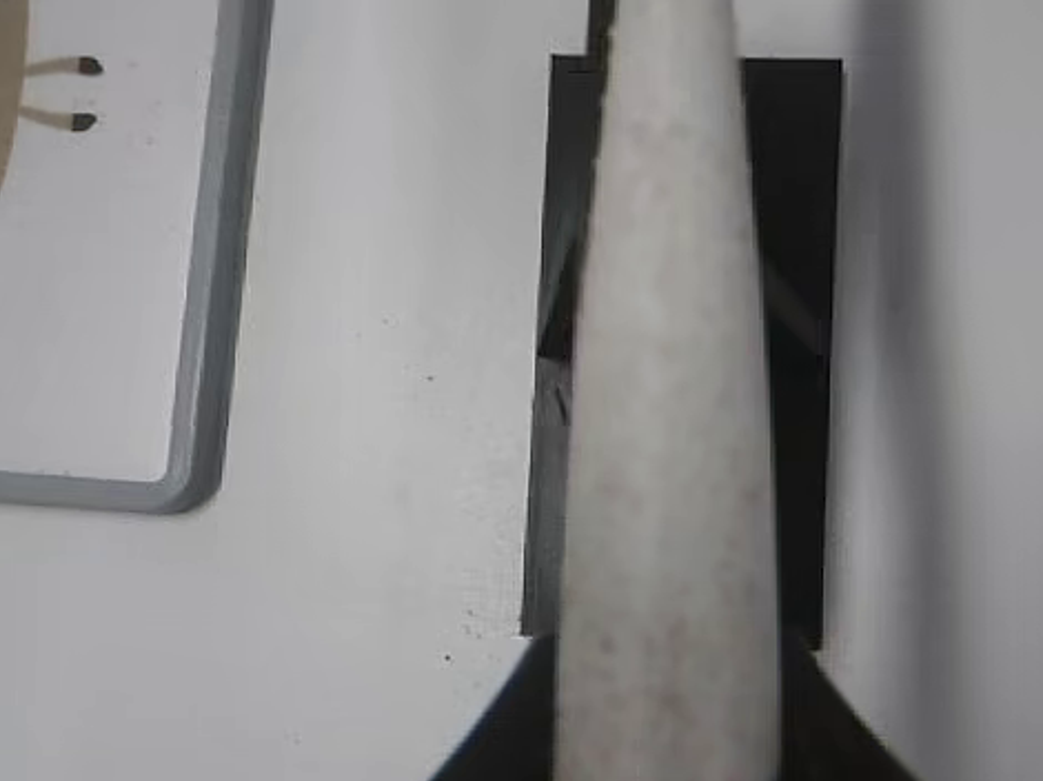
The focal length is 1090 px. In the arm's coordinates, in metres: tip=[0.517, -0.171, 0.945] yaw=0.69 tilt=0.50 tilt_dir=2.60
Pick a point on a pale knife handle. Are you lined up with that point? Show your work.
Pale knife handle: pixel (662, 444)
Spot straight below the gripper: (668, 720)
Gap right in the image ≈ 0.004 m
Gap up in the image ≈ 0.027 m
Image right, in the arm's axes = (cos(yaw), sin(yaw)) = (cos(0.69), sin(0.69)) = (0.771, 0.637)
Image up, in the arm's axes = (-sin(yaw), cos(yaw)) = (-0.637, 0.771)
Move = gap right × image right + gap up × image up = 0.004 × (0.771, 0.637) + 0.027 × (-0.637, 0.771) = (-0.014, 0.023) m
New position = tip + move = (0.517, -0.171) + (-0.014, 0.023) = (0.503, -0.148) m
Length of the move = √((-0.014)² + 0.023²) = 0.027 m
Lined up (within 0.02 m)? 0.027 ≥ 0.02, so no
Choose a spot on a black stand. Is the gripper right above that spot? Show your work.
Black stand: pixel (806, 333)
Spot straight below the gripper: (668, 720)
Gap right in the image ≈ 0.011 m
Gap up in the image ≈ 0.067 m
Image right, in the arm's axes = (cos(yaw), sin(yaw)) = (cos(0.69), sin(0.69)) = (0.771, 0.637)
Image up, in the arm's axes = (-sin(yaw), cos(yaw)) = (-0.637, 0.771)
Move = gap right × image right + gap up × image up = 0.011 × (0.771, 0.637) + 0.067 × (-0.637, 0.771) = (-0.034, 0.059) m
New position = tip + move = (0.517, -0.171) + (-0.034, 0.059) = (0.483, -0.112) m
Length of the move = √((-0.034)² + 0.059²) = 0.068 m
Lined up (within 0.02 m)? 0.068 ≥ 0.02, so no
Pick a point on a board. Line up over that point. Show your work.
Board: pixel (100, 333)
Spot straight below the gripper: (668, 720)
Gap right in the image ≈ -0.180 m
Gap up in the image ≈ 0.076 m
Image right, in the arm's axes = (cos(yaw), sin(yaw)) = (cos(0.69), sin(0.69)) = (0.771, 0.637)
Image up, in the arm's axes = (-sin(yaw), cos(yaw)) = (-0.637, 0.771)
Move = gap right × image right + gap up × image up = -0.180 × (0.771, 0.637) + 0.076 × (-0.637, 0.771) = (-0.187, -0.056) m
New position = tip + move = (0.517, -0.171) + (-0.187, -0.056) = (0.330, -0.227) m
Length of the move = √((-0.187)² + (-0.056)²) = 0.195 m
Lined up to begin with (within 0.02 m)? 0.195 ≥ 0.02, so no
